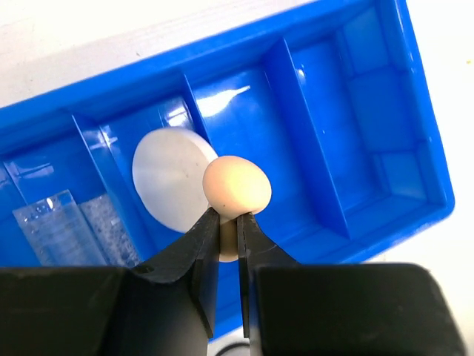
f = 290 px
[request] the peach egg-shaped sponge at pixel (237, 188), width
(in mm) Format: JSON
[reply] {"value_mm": 31}
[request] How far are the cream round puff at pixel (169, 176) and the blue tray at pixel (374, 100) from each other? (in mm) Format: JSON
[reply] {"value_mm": 202}
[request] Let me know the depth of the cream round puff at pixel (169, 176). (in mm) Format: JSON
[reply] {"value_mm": 227}
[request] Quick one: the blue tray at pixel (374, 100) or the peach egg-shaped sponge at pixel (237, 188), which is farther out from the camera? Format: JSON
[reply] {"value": "blue tray"}
